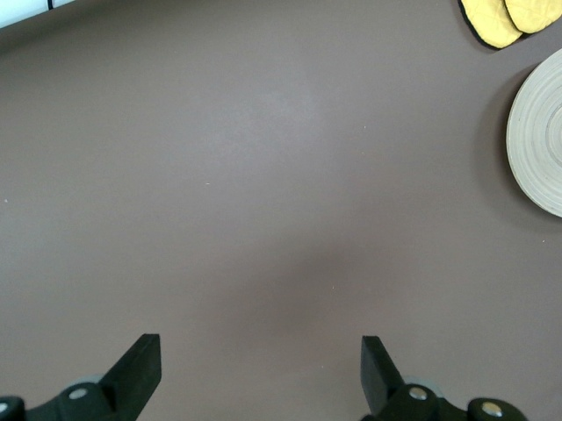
- For this image, determine the depth of the surface at column 349, row 370. Use a full sentence.
- Looking through the camera, the surface at column 349, row 370 is about 61.8 cm away.
- How far do you reckon the surface at column 194, row 340 is from the surface at column 189, row 315? Use a full sentence.
- The actual distance between the surface at column 194, row 340 and the surface at column 189, row 315 is close to 4.8 cm.
- Is the surface at column 252, row 92 less than 30 cm out from the lens? Yes or no?
- No
- From the surface at column 378, row 259, how far is the surface at column 252, row 92? Use a full sentence.
- The 3D distance between the surface at column 378, row 259 and the surface at column 252, row 92 comes to 35.4 cm.
- I want to know how far the surface at column 194, row 340 is from the camera. Use a full sentence.
- The depth of the surface at column 194, row 340 is 60.2 cm.
- Along the viewing direction, how far away is the surface at column 378, row 259? Use a full sentence.
- The surface at column 378, row 259 is at a depth of 59.4 cm.
